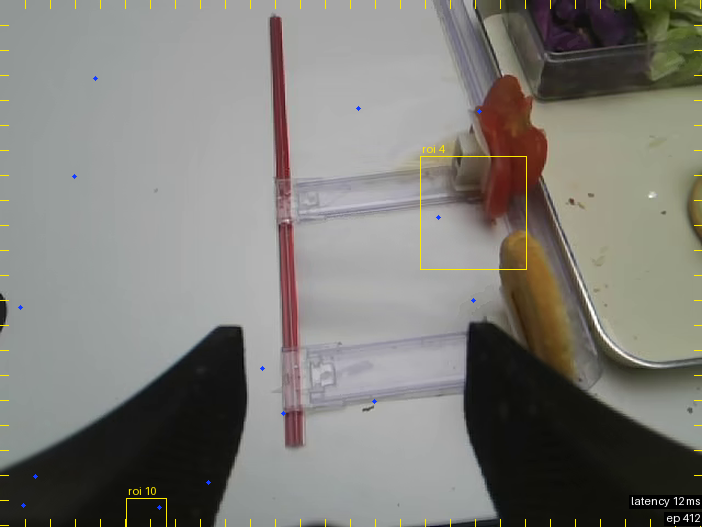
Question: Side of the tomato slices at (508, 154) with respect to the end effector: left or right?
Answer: The tomato slices at (508, 154)? right.

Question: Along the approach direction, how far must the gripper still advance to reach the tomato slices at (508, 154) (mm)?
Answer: The tomato slices at (508, 154): 251 mm.

